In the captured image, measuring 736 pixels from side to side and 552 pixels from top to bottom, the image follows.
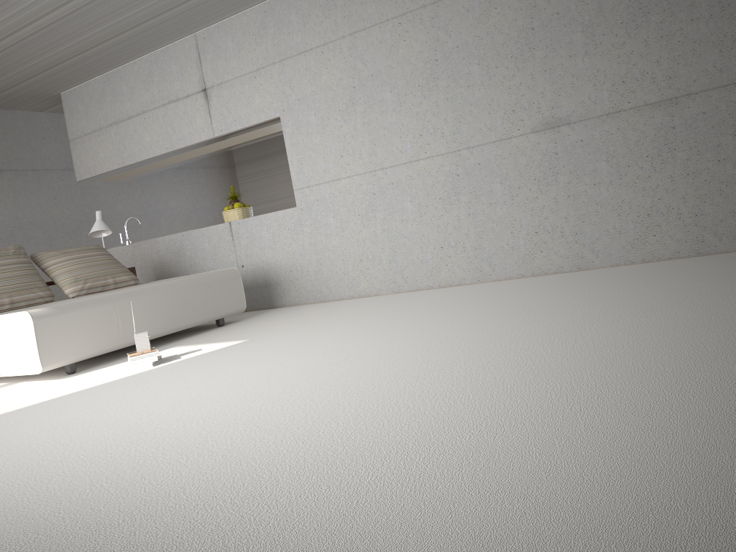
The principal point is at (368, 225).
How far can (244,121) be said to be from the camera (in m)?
6.81

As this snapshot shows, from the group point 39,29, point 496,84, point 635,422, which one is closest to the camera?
point 635,422

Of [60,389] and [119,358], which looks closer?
[60,389]

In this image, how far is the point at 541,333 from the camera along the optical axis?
303 cm

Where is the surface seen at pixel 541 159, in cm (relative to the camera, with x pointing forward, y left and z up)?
(524, -143, 54)

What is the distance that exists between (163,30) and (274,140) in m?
5.01

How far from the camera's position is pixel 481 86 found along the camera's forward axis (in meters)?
5.44

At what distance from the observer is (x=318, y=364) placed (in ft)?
10.9

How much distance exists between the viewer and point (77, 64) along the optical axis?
24.1 ft

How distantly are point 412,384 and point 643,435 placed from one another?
1.07m

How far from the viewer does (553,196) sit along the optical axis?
5219mm

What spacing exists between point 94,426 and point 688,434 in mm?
2409

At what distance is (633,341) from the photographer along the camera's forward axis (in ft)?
8.40

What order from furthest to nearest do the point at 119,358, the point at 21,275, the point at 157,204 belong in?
the point at 157,204 → the point at 21,275 → the point at 119,358

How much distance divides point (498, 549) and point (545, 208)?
431 centimetres

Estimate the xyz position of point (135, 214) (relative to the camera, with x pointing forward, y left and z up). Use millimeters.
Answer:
(10131, 3707, 169)

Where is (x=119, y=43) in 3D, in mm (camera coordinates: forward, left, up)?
(6940, 2712, 1985)

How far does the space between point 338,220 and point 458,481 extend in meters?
4.85

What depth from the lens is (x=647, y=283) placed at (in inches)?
154

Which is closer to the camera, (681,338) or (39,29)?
(681,338)

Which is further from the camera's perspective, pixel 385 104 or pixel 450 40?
pixel 385 104

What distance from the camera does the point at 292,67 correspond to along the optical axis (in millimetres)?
6425

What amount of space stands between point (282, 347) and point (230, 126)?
11.6 feet
